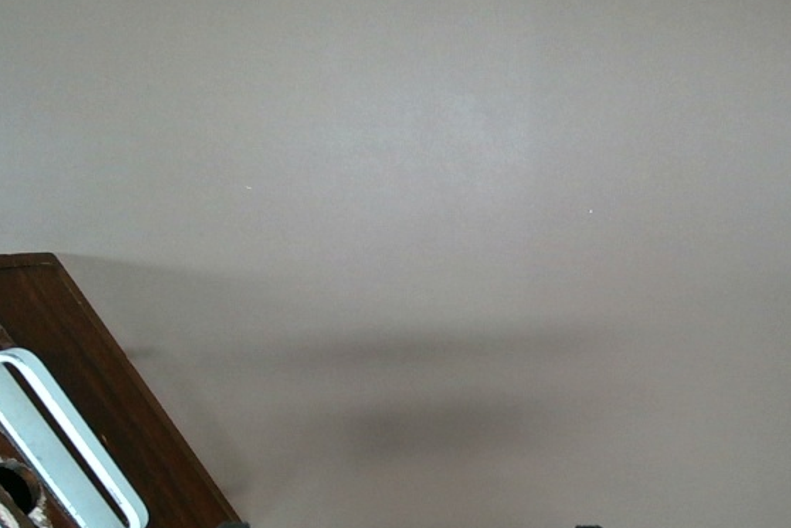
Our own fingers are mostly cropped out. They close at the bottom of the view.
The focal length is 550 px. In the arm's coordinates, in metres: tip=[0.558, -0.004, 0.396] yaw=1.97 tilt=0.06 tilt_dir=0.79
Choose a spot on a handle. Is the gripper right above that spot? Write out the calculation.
Handle: at (70, 457)
Where the gripper would land: (426, 294)
Gap right in the image ~ -0.270 m
Gap up in the image ~ -0.095 m
Image right, in the arm's axes = (cos(yaw), sin(yaw)) = (cos(1.97), sin(1.97)) = (-0.389, 0.921)
Image up, in the arm's axes = (-sin(yaw), cos(yaw)) = (-0.921, -0.389)
Move = gap right * image right + gap up * image up = -0.270 * (-0.389, 0.921) + (-0.095) * (-0.921, -0.389) = (0.193, -0.212) m
Target = tip + move = (0.558, -0.004) + (0.193, -0.212) = (0.751, -0.216) m
Distance to move = sqrt(0.193**2 + (-0.212)**2) = 0.287 m
Lined up (within 0.02 m)? 0.287 >= 0.02, so no
